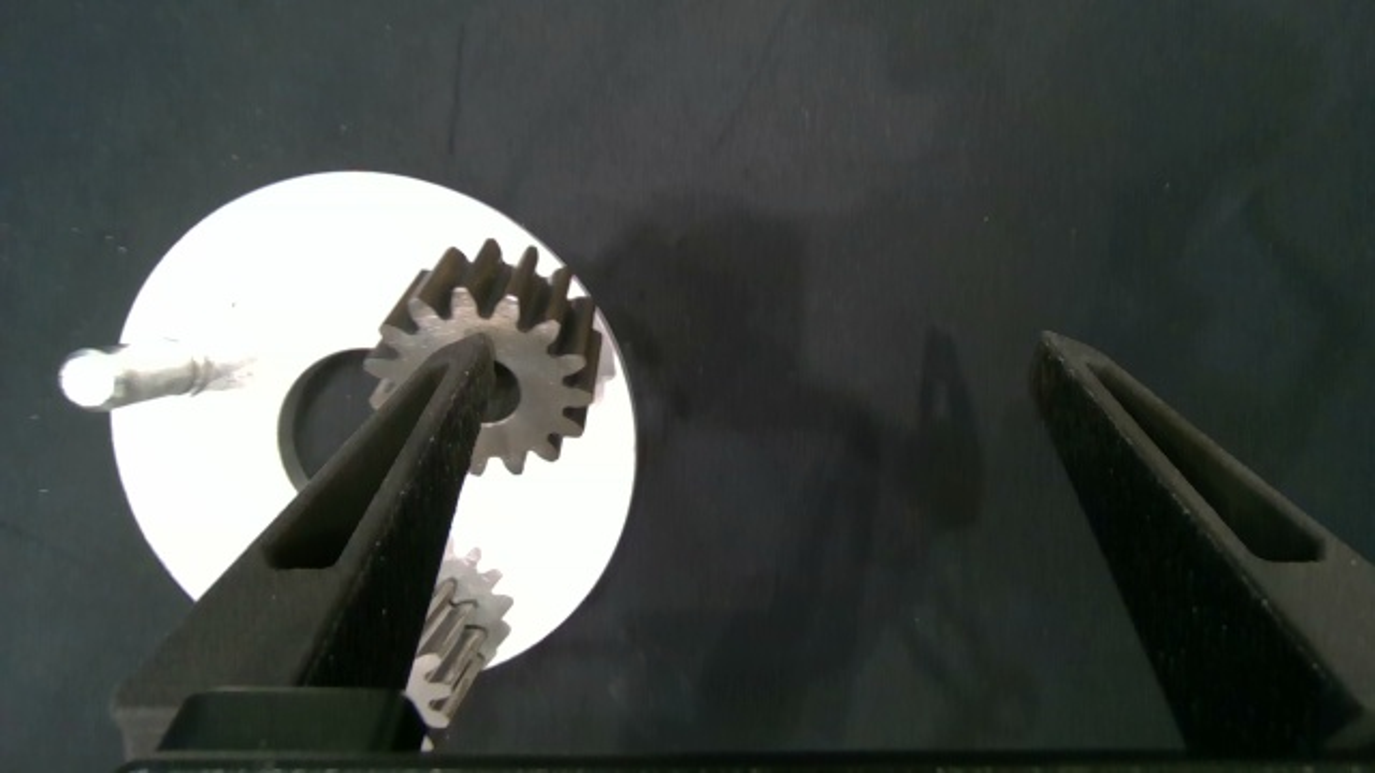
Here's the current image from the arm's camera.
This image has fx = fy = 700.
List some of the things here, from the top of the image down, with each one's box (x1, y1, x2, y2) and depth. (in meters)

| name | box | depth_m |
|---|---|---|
| shiny metal disc | [112, 172, 636, 663] | 0.179 |
| metal gear | [365, 240, 602, 475] | 0.122 |
| metal gear | [406, 550, 513, 730] | 0.187 |

